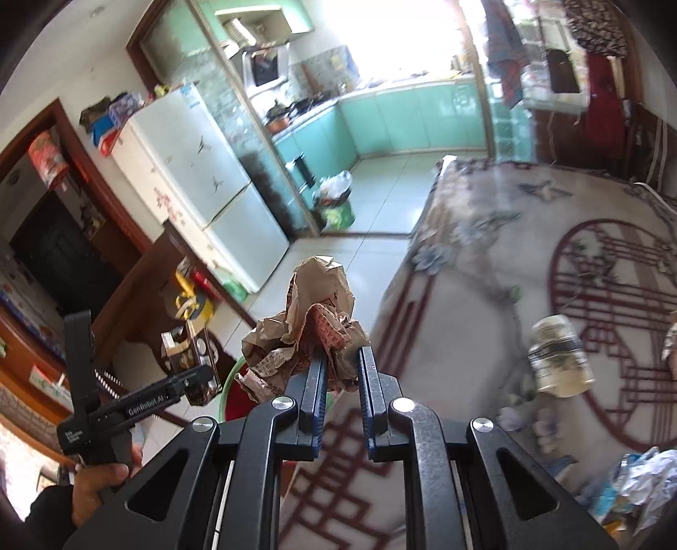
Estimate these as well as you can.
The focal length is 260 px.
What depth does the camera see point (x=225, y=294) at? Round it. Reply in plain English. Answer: Roughly 24 inches from the viewpoint.
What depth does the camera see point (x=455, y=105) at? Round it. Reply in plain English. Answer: Roughly 72 inches from the viewpoint.
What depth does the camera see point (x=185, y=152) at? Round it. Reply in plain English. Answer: Roughly 45 inches from the viewpoint.
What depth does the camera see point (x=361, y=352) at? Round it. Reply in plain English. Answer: Roughly 4 inches from the viewpoint.
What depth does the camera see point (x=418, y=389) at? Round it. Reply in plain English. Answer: Roughly 11 inches from the viewpoint.
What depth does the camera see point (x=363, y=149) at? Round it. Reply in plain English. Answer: Roughly 105 inches from the viewpoint.
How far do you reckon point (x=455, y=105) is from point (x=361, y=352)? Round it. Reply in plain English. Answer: Somewhere around 105 inches.
